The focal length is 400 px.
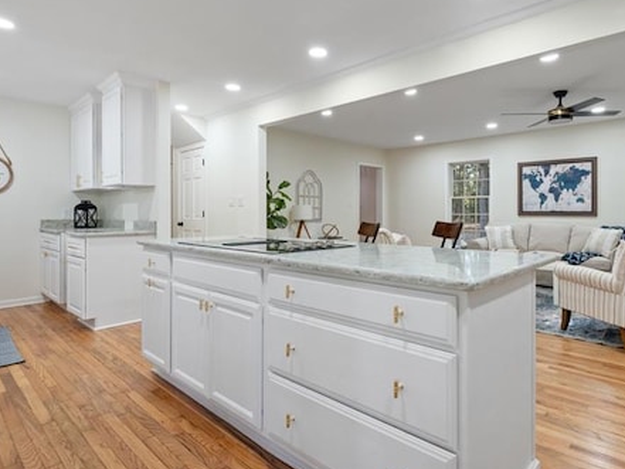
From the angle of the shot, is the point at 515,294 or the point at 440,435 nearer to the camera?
the point at 440,435

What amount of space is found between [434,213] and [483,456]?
22.8 ft

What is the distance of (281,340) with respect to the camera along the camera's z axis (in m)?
1.75

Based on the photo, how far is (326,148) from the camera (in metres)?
7.24

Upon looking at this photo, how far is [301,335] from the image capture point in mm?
1655

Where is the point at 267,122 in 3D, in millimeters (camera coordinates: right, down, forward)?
(-542, -1402, 4937)

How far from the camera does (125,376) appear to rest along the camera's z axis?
2932 mm

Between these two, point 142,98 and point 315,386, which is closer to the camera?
point 315,386

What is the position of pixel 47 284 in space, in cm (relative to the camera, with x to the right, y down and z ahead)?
(-314, 57, 513)

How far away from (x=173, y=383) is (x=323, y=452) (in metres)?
1.42

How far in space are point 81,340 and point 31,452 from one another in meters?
1.85

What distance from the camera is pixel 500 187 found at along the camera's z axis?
668 cm

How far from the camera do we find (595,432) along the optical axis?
1.91m

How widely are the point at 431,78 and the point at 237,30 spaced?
1.61 m

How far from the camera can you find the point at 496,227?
6.23 meters

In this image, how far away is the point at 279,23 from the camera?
2934 millimetres

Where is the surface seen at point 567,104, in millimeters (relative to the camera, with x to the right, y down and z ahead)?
(3256, -1661, 4657)

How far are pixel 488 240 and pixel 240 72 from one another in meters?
4.55

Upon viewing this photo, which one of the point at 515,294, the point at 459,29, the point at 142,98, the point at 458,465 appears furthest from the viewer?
the point at 142,98

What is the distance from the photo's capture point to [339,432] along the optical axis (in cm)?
151

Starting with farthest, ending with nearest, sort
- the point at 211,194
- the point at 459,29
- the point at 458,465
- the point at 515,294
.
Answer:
1. the point at 211,194
2. the point at 459,29
3. the point at 515,294
4. the point at 458,465

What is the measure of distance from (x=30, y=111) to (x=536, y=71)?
5.86 metres

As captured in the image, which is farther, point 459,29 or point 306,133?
point 306,133
